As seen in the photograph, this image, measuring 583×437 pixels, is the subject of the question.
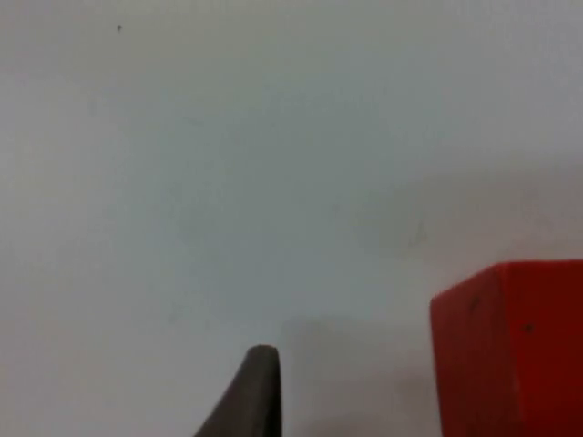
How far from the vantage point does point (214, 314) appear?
0.148 meters

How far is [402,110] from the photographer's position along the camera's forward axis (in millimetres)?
169

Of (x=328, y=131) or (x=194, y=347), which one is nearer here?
(x=194, y=347)

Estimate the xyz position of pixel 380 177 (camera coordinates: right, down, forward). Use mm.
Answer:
(26, -17, 162)

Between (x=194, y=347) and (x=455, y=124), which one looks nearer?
(x=194, y=347)

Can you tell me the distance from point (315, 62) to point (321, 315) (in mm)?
78

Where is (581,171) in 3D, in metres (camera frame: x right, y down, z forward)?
(0.086, -0.019, 0.166)

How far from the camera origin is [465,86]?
0.567 feet

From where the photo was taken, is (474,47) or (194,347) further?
(474,47)

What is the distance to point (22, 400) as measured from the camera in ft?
0.456

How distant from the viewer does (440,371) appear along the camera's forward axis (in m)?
0.142

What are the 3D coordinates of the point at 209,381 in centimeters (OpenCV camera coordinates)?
(-2.1, 3.8, 14.3)

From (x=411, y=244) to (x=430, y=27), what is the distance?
2.85 inches

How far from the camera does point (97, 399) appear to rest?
0.140m

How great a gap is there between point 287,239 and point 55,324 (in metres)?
0.065

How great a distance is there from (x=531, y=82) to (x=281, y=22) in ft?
0.263

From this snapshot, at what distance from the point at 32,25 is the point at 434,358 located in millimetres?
153

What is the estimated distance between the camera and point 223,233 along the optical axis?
15.5cm

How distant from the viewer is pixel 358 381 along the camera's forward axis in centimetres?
14.5

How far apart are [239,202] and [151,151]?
3.0 centimetres

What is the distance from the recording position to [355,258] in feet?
0.508
